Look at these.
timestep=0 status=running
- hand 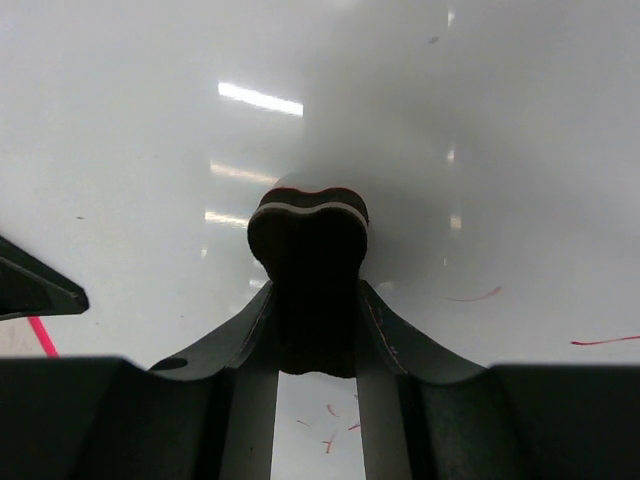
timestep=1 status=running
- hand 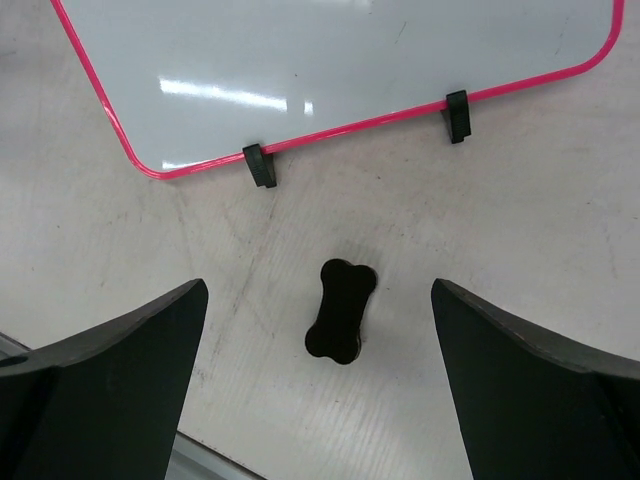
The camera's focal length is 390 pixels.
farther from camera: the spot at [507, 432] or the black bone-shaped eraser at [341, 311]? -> The black bone-shaped eraser at [341, 311].
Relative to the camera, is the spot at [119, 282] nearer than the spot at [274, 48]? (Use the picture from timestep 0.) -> No.
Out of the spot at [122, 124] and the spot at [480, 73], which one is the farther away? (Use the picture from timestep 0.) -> The spot at [122, 124].
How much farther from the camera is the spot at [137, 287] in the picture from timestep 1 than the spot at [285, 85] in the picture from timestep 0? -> 20.3cm.
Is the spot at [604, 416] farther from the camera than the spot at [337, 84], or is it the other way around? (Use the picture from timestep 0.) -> The spot at [337, 84].
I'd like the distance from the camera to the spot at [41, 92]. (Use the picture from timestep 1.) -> 37.9cm.
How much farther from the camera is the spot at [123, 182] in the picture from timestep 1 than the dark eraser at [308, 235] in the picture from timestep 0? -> 21.8cm.
